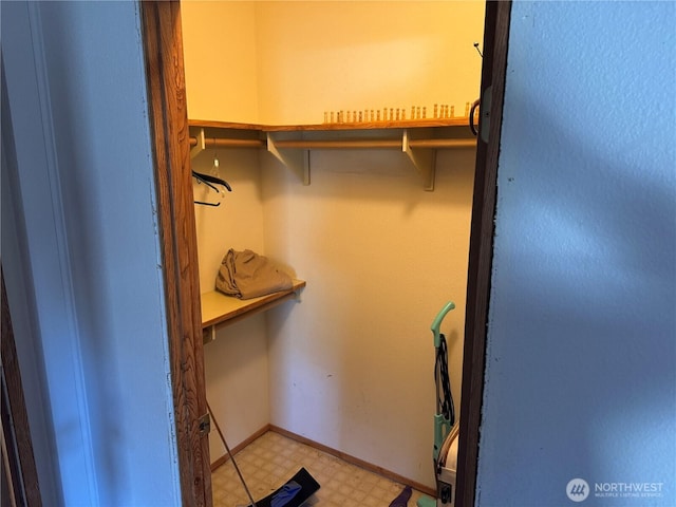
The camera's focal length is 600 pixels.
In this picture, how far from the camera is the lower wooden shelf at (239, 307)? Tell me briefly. The lower wooden shelf at (239, 307) has a depth from the camera of 2.53 m.
